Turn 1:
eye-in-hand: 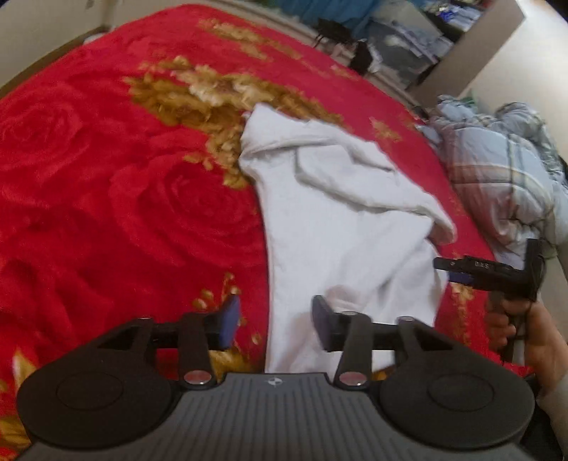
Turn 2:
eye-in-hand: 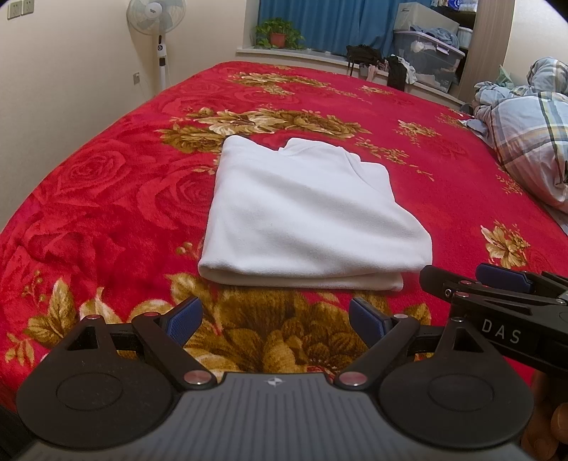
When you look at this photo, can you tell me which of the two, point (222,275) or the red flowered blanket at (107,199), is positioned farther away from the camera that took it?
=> the red flowered blanket at (107,199)
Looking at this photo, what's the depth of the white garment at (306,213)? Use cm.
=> approximately 28.7 centimetres
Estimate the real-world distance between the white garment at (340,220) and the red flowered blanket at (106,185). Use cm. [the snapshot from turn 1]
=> approximately 28.5 centimetres
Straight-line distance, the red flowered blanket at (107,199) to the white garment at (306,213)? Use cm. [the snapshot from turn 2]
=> approximately 29.2 centimetres
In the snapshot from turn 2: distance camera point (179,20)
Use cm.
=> approximately 129.2 centimetres
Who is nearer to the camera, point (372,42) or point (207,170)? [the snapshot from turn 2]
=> point (207,170)
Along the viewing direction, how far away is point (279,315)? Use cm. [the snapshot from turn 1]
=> approximately 22.9 centimetres
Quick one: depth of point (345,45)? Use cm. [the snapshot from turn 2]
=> approximately 203.2 centimetres
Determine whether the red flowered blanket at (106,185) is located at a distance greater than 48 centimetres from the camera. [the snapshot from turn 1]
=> no
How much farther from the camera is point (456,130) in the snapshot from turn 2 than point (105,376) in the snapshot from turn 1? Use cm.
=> 94.1 centimetres
